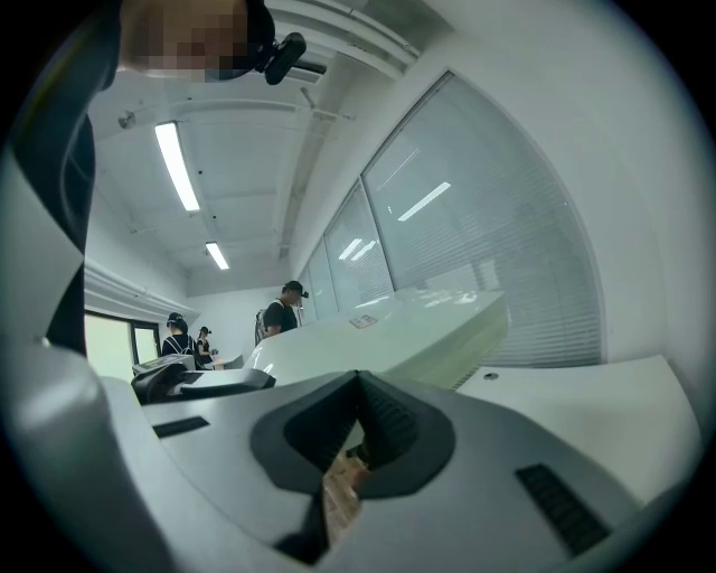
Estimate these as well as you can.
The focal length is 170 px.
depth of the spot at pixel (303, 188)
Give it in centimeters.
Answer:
Roughly 266 cm
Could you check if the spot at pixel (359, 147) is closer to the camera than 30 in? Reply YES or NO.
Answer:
NO
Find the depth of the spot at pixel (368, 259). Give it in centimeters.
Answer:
Roughly 143 cm
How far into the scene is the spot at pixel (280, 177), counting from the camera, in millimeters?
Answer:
Roughly 2227 mm
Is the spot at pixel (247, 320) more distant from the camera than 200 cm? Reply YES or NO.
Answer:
YES
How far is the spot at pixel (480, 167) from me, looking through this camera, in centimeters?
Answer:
Roughly 59 cm
